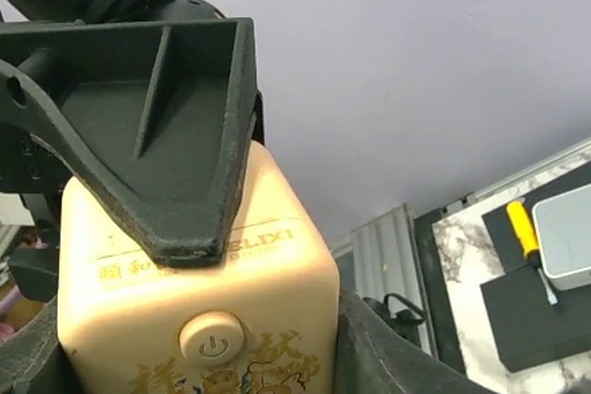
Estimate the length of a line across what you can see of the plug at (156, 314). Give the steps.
Actual span ≈ 5.6 cm
Edge pixels: (58, 335), (337, 278)
Span in pixels = sqrt((337 - 58)^2 + (335 - 278)^2) = 285 px
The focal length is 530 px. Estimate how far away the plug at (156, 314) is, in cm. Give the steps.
Depth = focal length * actual span / span in pixels = 530 * 5.6 / 285 = 10.4 cm
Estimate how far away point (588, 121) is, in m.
0.662
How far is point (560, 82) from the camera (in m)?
0.632
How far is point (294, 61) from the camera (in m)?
0.647
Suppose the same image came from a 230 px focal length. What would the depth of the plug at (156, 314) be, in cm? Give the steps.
Depth = focal length * actual span / span in pixels = 230 * 5.6 / 285 = 4.5 cm
